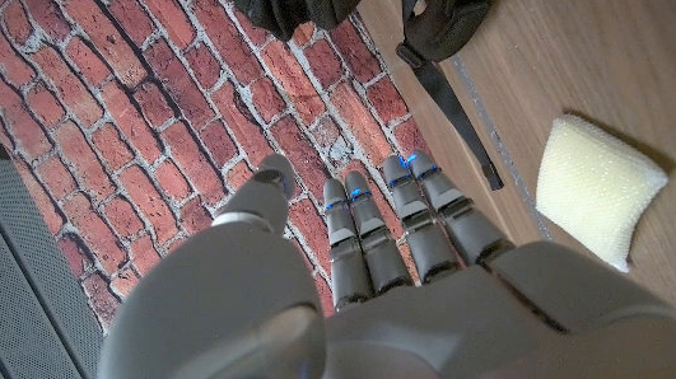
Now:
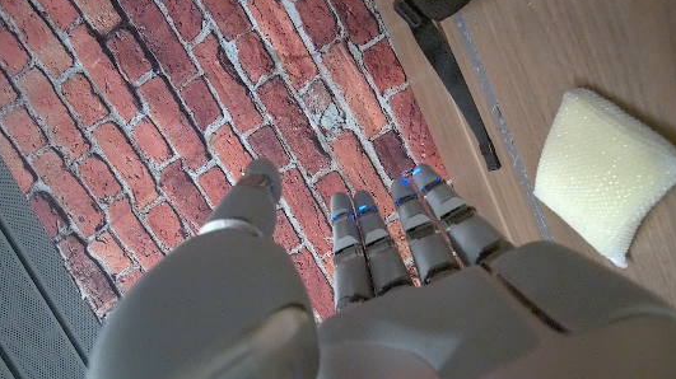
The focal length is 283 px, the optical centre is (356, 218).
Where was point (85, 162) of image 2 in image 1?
[111, 203]
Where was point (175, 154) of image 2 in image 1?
[194, 191]
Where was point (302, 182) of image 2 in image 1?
[314, 211]
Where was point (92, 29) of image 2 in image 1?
[121, 84]
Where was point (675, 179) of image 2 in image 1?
[656, 189]
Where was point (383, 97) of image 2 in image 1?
[388, 127]
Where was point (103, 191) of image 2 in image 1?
[127, 229]
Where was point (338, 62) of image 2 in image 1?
[344, 99]
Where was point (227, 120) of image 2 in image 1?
[242, 157]
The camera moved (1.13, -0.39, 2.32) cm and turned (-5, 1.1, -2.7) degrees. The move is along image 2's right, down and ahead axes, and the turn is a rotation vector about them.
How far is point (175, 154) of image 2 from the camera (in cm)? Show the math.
In image 1: (194, 191)
Lens distortion: small
With the camera's turn undone = (194, 191) rotated by (5, -1.1, 2.7) degrees = (187, 157)
Parallax in x = 187 - 175 = 12 px
Pixels from centre = 187 - 356 = -169 px
Depth = (focal length * move right - pixels from centre * move ahead) / parallax = (283 * 1.13 - (-169) * 2.32) / 12 = (319.79 - (-392.08)) / 12 = 711.87 / 12 = 59.3 cm
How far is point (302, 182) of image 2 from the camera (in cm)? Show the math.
In image 1: (314, 211)
Lens distortion: small
With the camera's turn undone = (314, 211) rotated by (5, -1.1, 2.7) degrees = (309, 184)
Parallax in x = 309 - 302 = 7 px, too small to triangulate
Depth by eye ≈ 59.2 cm
